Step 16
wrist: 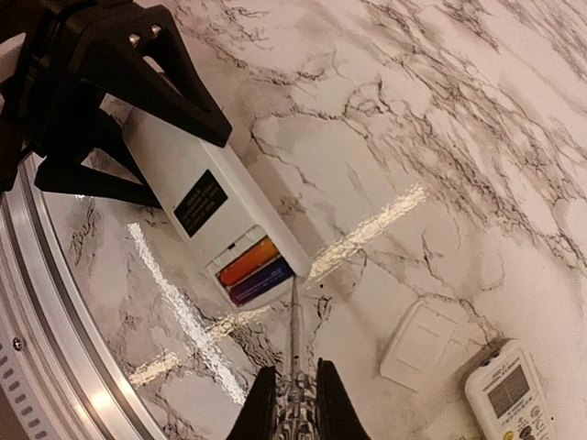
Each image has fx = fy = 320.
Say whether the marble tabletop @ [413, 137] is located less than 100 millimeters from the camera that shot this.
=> No
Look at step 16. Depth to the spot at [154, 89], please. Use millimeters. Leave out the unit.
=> 111
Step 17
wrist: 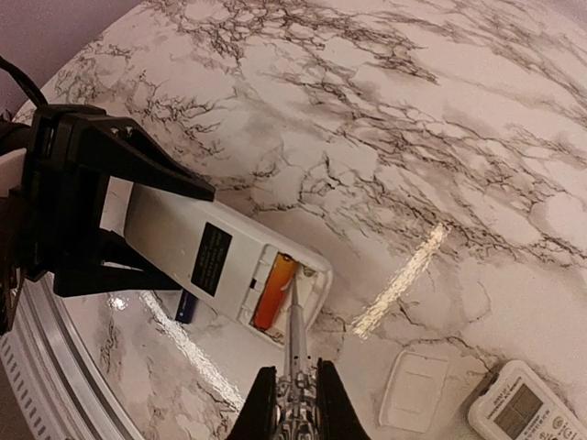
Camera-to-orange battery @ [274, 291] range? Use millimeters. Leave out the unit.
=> 151
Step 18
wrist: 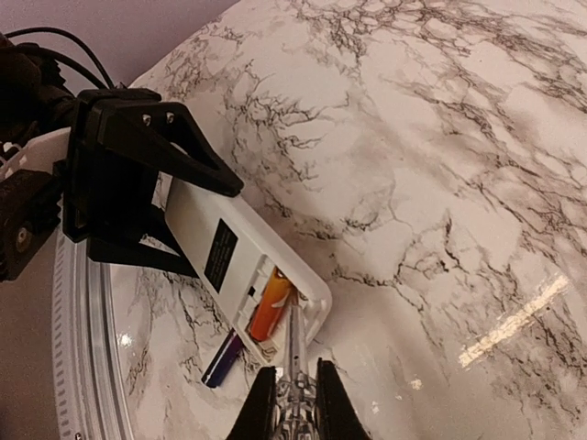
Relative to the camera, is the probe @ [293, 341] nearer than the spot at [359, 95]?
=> Yes
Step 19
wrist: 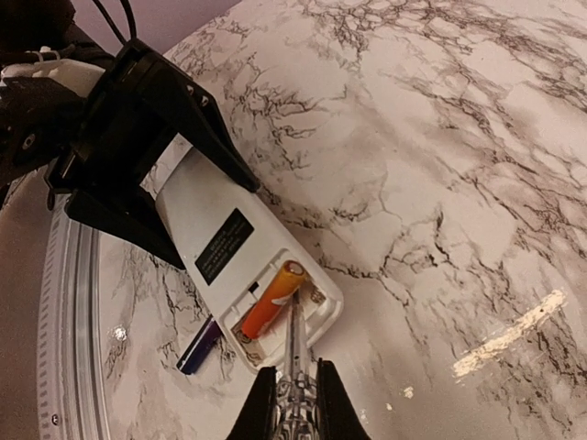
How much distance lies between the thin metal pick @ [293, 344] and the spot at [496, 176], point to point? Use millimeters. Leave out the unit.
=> 132
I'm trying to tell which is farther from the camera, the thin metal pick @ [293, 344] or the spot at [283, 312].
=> spot at [283, 312]
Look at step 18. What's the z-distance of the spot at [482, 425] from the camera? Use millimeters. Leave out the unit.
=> 99
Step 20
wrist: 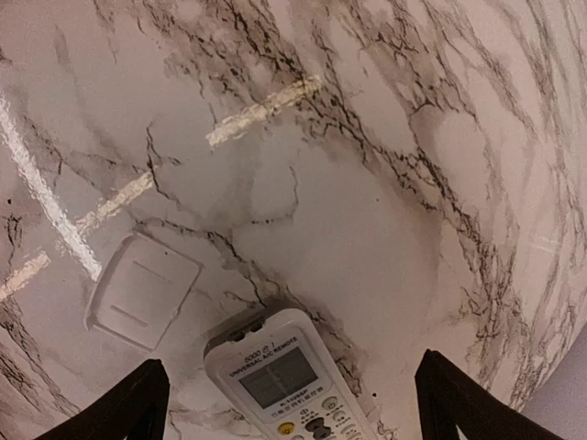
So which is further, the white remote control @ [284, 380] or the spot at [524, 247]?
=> spot at [524, 247]
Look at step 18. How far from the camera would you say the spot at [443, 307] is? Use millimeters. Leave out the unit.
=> 134
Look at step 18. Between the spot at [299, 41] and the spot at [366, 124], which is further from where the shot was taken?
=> spot at [299, 41]
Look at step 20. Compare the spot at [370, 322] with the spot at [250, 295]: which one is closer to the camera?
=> spot at [250, 295]
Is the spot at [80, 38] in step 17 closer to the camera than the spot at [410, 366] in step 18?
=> No
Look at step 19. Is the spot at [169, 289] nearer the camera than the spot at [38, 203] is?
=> Yes
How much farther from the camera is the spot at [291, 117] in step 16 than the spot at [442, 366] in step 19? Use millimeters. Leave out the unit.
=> 84
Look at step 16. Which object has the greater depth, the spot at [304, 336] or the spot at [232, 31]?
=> spot at [232, 31]
